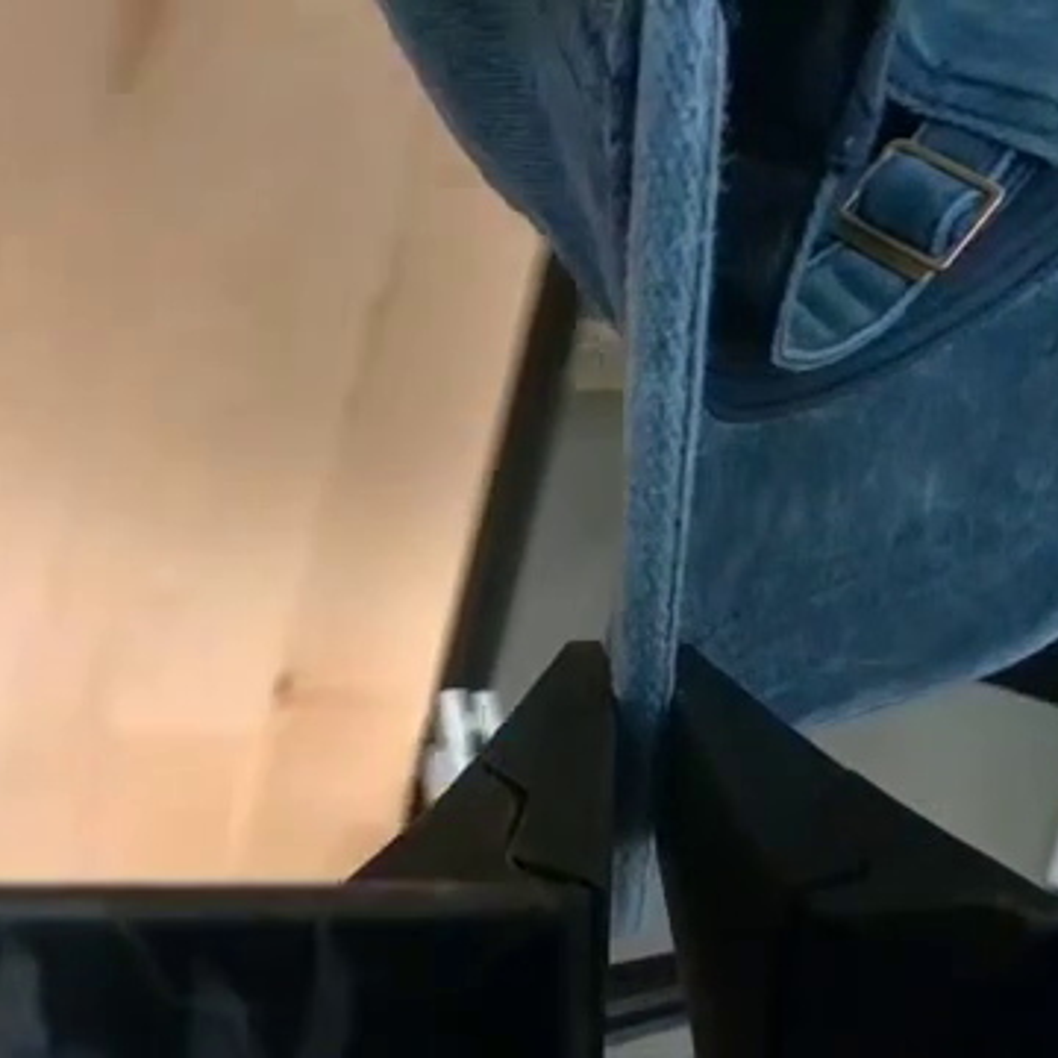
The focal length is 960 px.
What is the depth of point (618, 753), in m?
0.089
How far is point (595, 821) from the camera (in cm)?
6.6
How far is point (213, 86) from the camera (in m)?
0.216
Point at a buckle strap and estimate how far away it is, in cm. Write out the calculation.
Position in the image: (924, 201)
Endpoints: (773, 341), (979, 135)
Apparent span = √((979 - 773)² + (341 - 135)²) = 291 px
True span ≈ 5.0 cm
Distance from the camera = focal length × true span / apparent span = 960 × 5.0 / 291 = 16.5 cm
